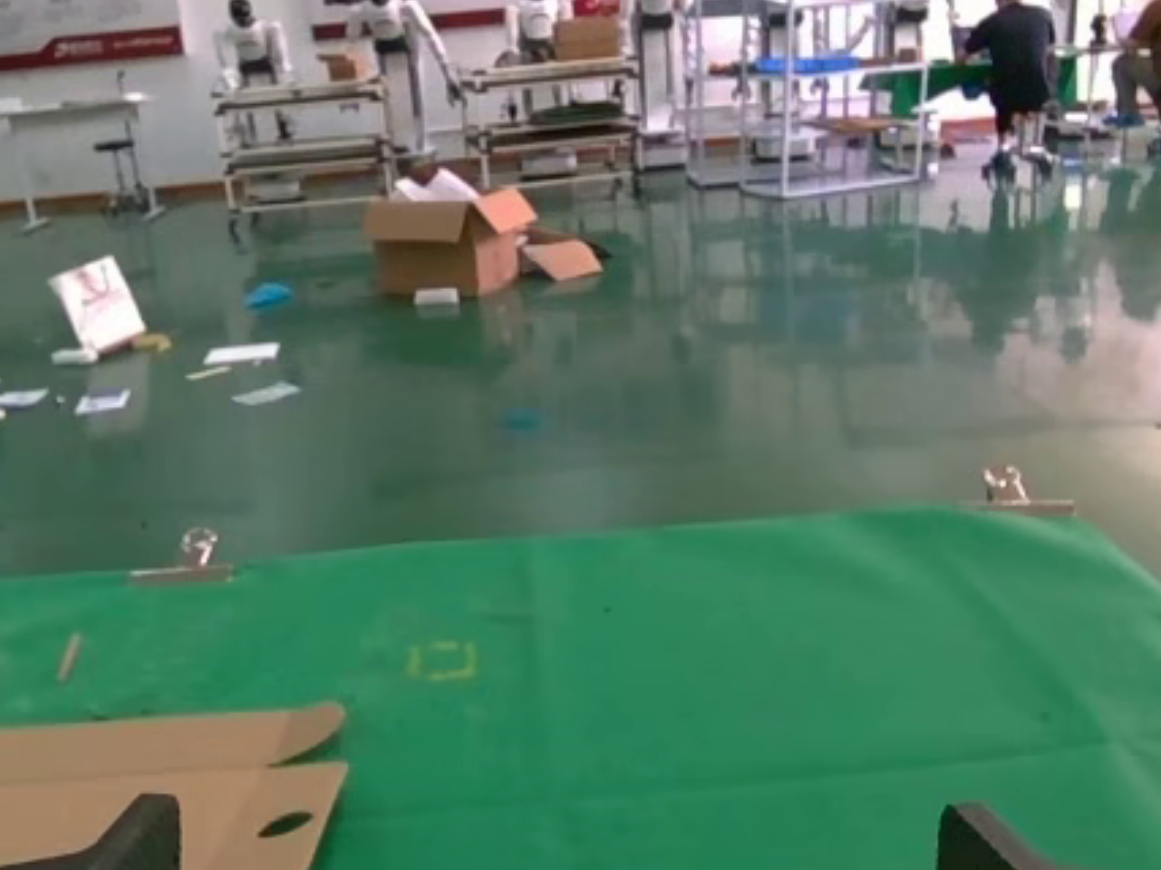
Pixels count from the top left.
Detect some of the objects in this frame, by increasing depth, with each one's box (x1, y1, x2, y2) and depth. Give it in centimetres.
open cardboard box: [364, 188, 601, 296], 427.9 cm
metal cart: [215, 76, 394, 237], 644.9 cm
metal cart: [462, 57, 639, 193], 662.4 cm

